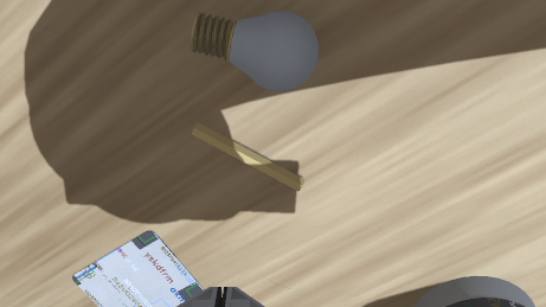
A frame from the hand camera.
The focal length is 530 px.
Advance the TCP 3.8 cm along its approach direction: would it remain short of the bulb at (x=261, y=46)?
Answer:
no
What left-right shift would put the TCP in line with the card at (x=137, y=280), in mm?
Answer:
The side offset from the fingertips to the card at (x=137, y=280) works out to 45 mm left.
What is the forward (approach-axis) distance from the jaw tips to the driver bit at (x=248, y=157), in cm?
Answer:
The along-axis distance from the fingertips to the driver bit at (x=248, y=157) works out to 5.1 cm.
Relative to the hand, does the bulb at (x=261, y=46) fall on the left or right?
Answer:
In this image, the bulb at (x=261, y=46) sits on the gripper's right.
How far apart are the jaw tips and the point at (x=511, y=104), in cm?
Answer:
The straight-line distance between the gripper tips and the point at (x=511, y=104) is 12.5 cm.
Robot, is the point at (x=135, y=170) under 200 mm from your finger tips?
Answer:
yes
